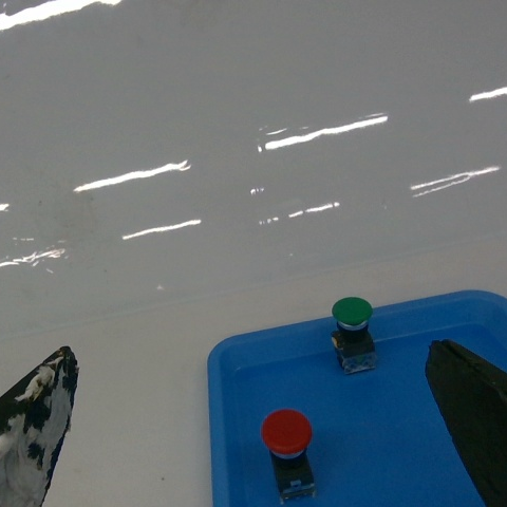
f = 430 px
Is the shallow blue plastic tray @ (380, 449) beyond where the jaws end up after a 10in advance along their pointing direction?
no
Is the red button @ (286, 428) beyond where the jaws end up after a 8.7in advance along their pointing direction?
no
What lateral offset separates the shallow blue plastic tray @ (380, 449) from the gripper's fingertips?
right by 5.3in
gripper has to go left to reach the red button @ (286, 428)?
no
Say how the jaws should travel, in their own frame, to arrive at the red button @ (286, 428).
right by 1.8in, down by 7.9in, forward by 5.3in
